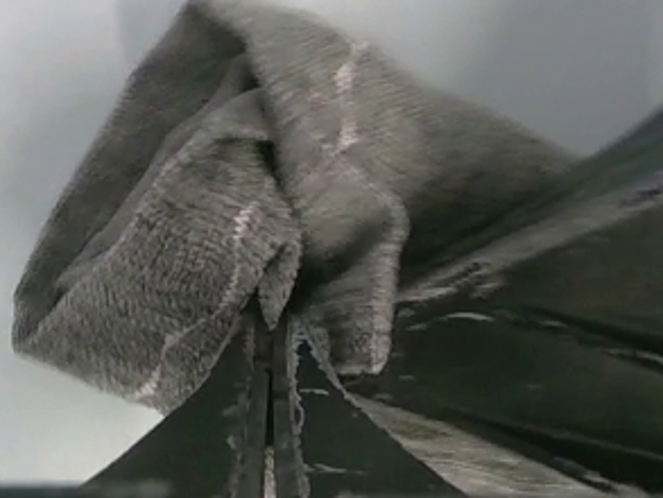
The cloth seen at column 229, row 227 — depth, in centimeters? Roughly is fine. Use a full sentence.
From where the picture was taken, the cloth seen at column 229, row 227 is about 13 cm away.
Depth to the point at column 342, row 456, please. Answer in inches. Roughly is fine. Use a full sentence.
The camera sees the point at column 342, row 456 at a depth of 4 in.
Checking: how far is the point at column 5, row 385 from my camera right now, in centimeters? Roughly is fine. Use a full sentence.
The distance between the lens and the point at column 5, row 385 is 16 cm.
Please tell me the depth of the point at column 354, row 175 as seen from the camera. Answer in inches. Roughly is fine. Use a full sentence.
The depth of the point at column 354, row 175 is 6 in.
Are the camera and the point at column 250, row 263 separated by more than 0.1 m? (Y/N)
Y.
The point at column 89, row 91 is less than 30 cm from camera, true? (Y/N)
Y.
